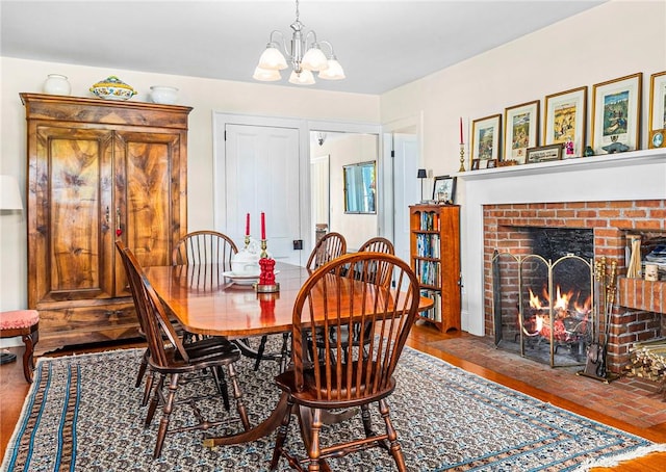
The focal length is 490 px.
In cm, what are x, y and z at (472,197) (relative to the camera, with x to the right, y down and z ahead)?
(123, -34, 434)

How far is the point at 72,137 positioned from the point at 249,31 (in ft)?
5.61

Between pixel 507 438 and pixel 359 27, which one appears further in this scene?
pixel 359 27

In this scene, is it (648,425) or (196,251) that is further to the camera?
(196,251)

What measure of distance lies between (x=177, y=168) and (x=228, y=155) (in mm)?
798

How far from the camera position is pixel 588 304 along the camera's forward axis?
3.30 metres

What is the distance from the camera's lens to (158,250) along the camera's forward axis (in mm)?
4320

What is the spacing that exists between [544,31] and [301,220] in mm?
2951

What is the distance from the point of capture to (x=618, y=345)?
3.14 metres

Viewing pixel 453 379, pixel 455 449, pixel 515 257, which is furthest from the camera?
pixel 515 257

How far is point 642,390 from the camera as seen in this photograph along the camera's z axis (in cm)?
291

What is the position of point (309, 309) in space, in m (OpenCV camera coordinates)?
(-0.09, 0.27, 1.82)

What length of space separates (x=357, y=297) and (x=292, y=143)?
11.7ft

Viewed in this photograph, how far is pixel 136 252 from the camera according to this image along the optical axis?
13.9 feet

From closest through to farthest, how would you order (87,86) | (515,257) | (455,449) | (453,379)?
(455,449), (453,379), (515,257), (87,86)

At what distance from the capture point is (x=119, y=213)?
4195 millimetres

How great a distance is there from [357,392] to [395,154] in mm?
4372

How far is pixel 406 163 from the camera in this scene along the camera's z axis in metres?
5.87

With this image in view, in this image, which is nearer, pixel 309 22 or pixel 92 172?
pixel 309 22

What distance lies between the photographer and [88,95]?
4480 millimetres

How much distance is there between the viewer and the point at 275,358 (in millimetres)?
3113

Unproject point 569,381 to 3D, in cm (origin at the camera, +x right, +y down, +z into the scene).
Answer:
(150, 92, 312)

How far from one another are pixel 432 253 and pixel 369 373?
2.96 m
